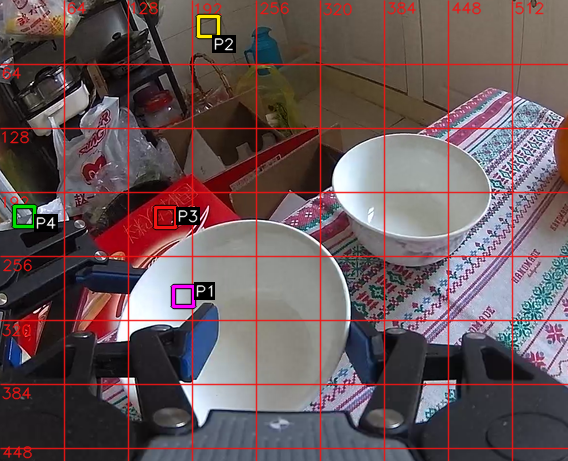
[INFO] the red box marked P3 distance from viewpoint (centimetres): 58.0
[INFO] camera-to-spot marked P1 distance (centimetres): 17.5
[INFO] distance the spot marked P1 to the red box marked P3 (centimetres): 43.5
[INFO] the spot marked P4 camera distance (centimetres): 75.5
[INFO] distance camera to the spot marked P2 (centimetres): 143.9
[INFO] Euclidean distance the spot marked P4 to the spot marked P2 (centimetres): 117.1
